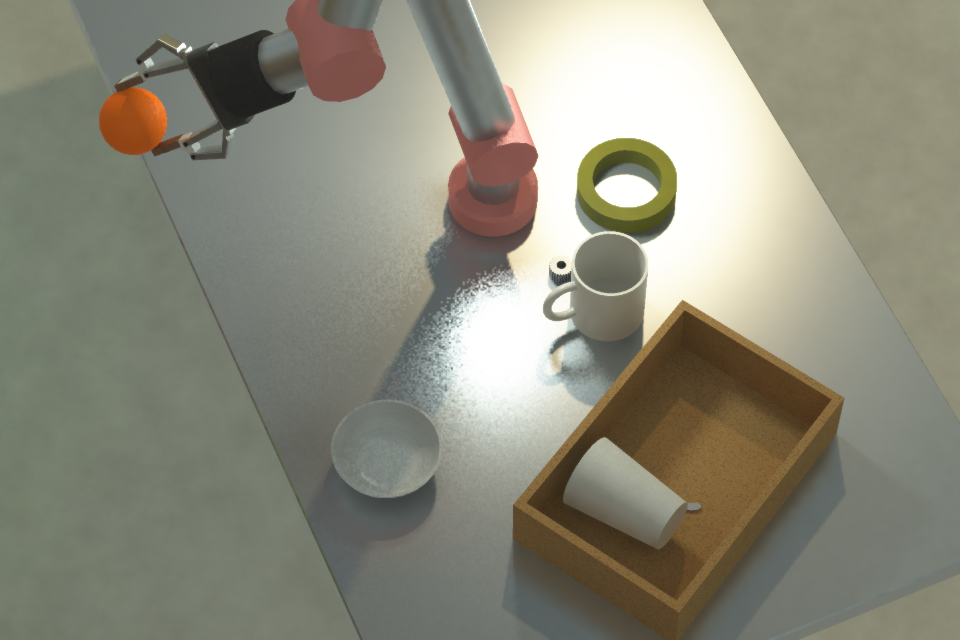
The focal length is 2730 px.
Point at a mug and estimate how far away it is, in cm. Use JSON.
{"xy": [604, 287], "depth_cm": 293.6}
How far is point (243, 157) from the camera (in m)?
3.032
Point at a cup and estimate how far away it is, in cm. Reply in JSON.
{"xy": [624, 495], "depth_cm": 272.5}
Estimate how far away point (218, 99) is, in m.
2.596
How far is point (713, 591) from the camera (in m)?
2.740
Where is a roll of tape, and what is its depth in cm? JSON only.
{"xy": [620, 214], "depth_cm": 296.2}
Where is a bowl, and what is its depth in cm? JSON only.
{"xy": [386, 448], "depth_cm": 283.3}
